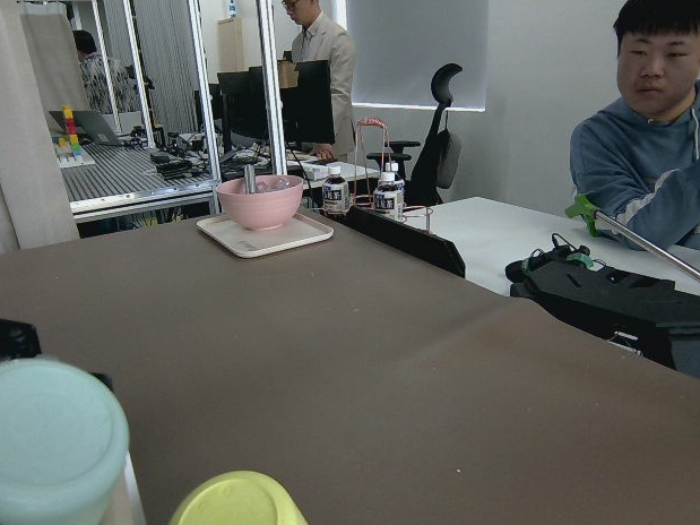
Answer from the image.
Query: Could you figure out which of the spot at (x=136, y=175) and the spot at (x=394, y=516) is farther away?
Result: Probably the spot at (x=136, y=175).
Query: Between the spot at (x=163, y=328) and the spot at (x=15, y=58), what's closest to the camera?
Result: The spot at (x=163, y=328) sits closer.
Query: Under 2800 mm from the camera, the spot at (x=23, y=156)? Return a boolean.
Result: True
Query: hey which is further back, the spot at (x=260, y=501) or the spot at (x=440, y=282)
Result: The more distant is the spot at (x=440, y=282).
Query: Tell me the distance between the spot at (x=260, y=501) and the spot at (x=394, y=516). I need it in millimetres.
Result: They're about 227 mm apart.
Query: Find the distance between the spot at (x=15, y=58) and the spot at (x=23, y=156). I need it in millimetres.
Result: About 281 mm, straight-line.
